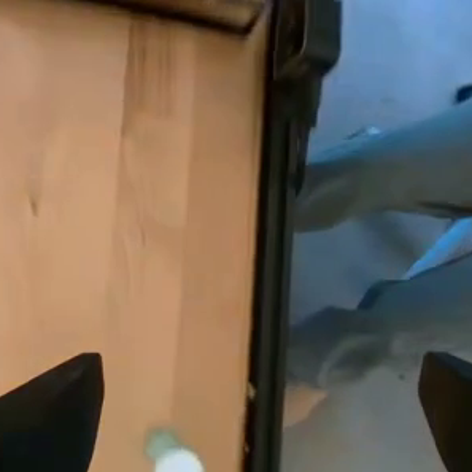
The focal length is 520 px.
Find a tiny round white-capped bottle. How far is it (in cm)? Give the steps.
Pixel: (174, 471)
Opposite edges: (153, 469), (197, 456)
Apparent span = sqrt((197 - 153)^2 + (469 - 456)^2) = 46 px
Real span: about 2.5 cm
Distance = focal length * real span / apparent span = 520 * 2.5 / 46 = 28.3 cm
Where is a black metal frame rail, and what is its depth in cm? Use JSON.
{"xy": [274, 302], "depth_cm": 36.2}
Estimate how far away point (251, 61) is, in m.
0.37
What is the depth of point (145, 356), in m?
0.34
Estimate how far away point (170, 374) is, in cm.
34.2
